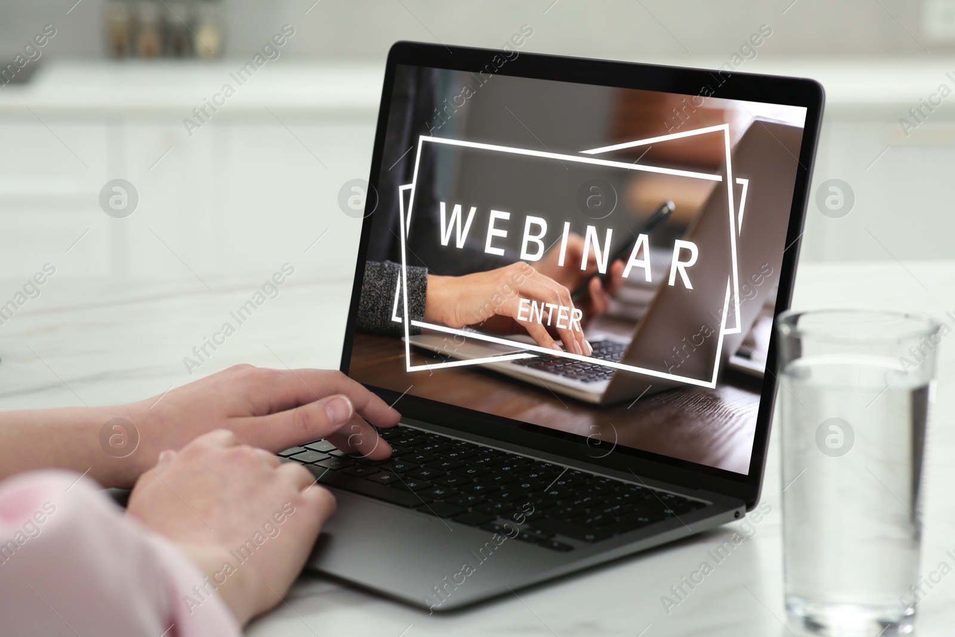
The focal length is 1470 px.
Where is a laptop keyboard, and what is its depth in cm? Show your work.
Position in the image: (494, 488)
Opposite edges: (279, 454), (703, 505)
Apparent size = sqrt((703 - 279)^2 + (505 - 454)^2) = 427 px
Physical size ≈ 20.9 cm
Distance from the camera = focal length * physical size / apparent size = 1470 * 20.9 / 427 = 72.0 cm
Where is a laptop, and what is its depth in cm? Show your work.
Position in the image: (517, 436)
Opposite edges: (433, 611), (666, 68)
Apparent size = sqrt((666 - 433)^2 + (611 - 68)^2) = 591 px
Physical size ≈ 30.9 cm
Distance from the camera = focal length * physical size / apparent size = 1470 * 30.9 / 591 = 76.9 cm
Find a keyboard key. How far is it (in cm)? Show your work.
Position in the image: (366, 487)
Opposite edges: (305, 468), (426, 501)
Apparent size = sqrt((426 - 305)^2 + (501 - 468)^2) = 125 px
Physical size ≈ 6.1 cm
Distance from the camera = focal length * physical size / apparent size = 1470 * 6.1 / 125 = 71.7 cm
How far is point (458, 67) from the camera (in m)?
0.87
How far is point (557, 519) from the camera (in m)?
0.68
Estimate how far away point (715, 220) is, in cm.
76.1
